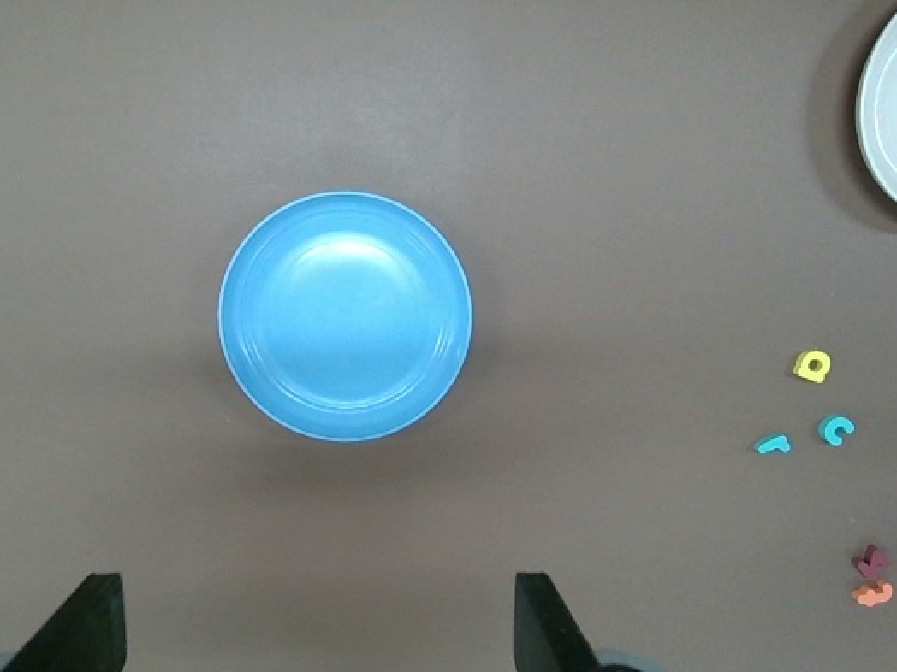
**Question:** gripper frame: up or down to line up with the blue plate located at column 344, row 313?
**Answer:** up

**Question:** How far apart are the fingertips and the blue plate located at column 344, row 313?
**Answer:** about 37.9 centimeters

